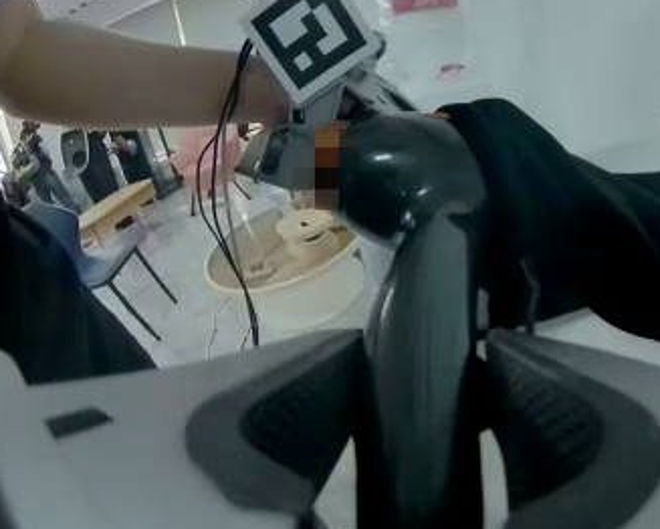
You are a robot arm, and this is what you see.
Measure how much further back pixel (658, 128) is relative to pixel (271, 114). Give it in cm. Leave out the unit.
7.0
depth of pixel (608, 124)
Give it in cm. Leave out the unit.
39.6
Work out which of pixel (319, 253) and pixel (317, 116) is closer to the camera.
pixel (317, 116)
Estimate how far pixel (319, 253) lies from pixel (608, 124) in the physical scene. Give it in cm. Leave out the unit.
82.9
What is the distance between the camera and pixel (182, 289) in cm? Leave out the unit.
185.6
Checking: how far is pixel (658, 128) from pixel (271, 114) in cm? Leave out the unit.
59.2
